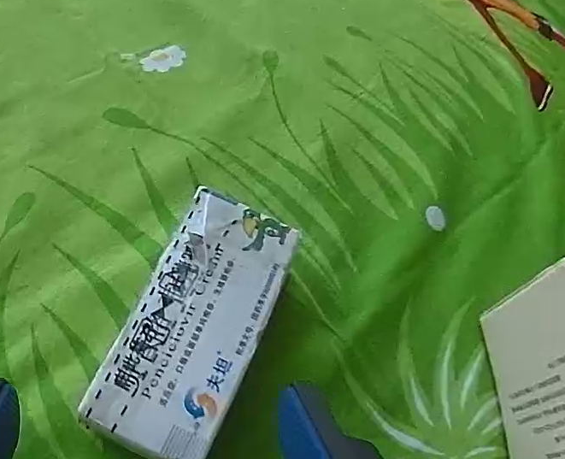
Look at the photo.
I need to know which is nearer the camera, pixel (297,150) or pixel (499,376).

Pixel (499,376) is nearer.

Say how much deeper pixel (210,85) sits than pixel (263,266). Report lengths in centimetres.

Looks like 6.2 centimeters.

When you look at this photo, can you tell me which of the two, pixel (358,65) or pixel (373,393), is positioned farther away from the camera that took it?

Pixel (358,65) is farther.

